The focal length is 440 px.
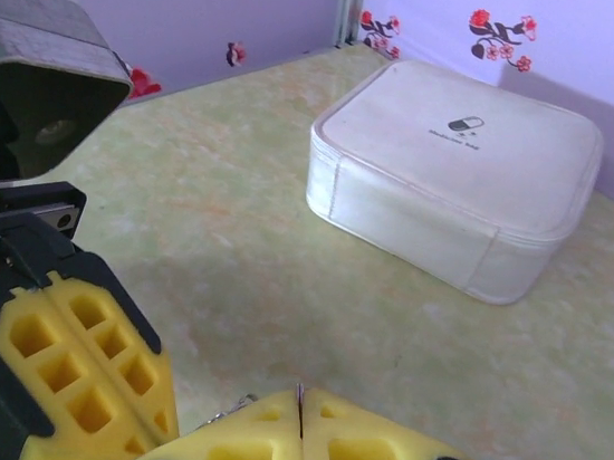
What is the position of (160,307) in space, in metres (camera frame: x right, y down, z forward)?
(-0.134, 0.071, 0.391)

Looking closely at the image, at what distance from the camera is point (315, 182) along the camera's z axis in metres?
0.462

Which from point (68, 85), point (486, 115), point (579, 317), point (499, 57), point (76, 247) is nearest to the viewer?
point (68, 85)

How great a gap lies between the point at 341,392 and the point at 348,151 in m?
0.218

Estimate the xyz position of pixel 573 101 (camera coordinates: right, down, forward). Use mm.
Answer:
(338, -164, 564)

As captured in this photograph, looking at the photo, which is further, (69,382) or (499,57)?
(499,57)

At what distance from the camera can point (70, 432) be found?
97mm

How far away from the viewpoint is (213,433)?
2.80 inches

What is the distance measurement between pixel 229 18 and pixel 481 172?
1.697 feet

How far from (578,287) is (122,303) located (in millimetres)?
453

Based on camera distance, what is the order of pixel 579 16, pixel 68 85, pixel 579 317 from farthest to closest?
pixel 579 16, pixel 579 317, pixel 68 85

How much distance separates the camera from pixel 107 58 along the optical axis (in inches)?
3.97

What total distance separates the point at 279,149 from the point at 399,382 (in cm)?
32.9

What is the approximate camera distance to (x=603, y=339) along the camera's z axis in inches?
15.74

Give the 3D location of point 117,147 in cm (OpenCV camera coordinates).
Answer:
(-24.0, -10.4, 54.5)

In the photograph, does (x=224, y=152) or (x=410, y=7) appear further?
(x=410, y=7)

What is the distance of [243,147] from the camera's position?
562 mm

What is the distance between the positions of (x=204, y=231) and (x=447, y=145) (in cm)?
26.0

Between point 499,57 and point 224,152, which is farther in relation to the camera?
point 499,57

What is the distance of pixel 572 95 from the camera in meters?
0.563

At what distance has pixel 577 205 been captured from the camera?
384mm

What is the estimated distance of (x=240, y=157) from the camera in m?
0.547

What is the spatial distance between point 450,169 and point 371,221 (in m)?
0.089
